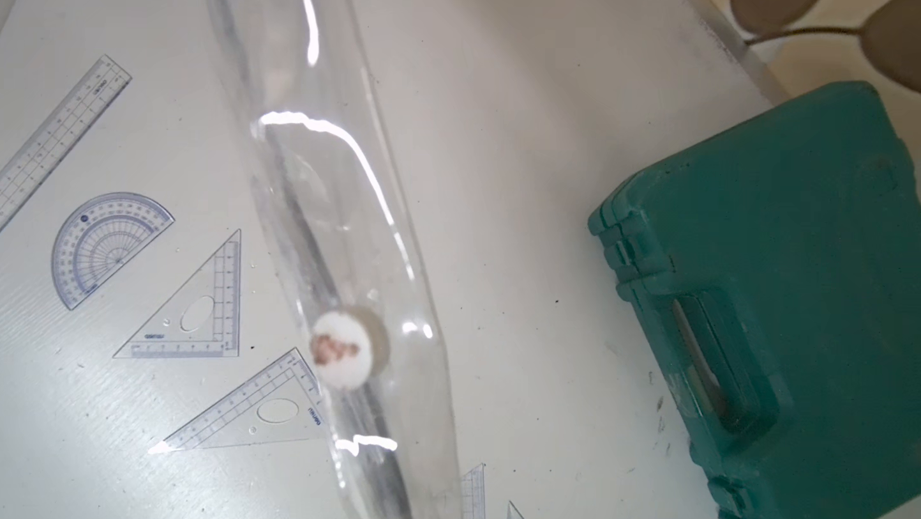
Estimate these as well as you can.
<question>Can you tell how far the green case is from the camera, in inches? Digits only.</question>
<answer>10.4</answer>
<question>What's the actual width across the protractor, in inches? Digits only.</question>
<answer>2.0</answer>
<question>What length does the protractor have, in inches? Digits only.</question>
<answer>3.3</answer>
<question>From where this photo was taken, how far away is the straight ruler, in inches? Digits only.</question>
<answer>12.0</answer>
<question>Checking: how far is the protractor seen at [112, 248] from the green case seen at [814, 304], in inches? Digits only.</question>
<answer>18.2</answer>
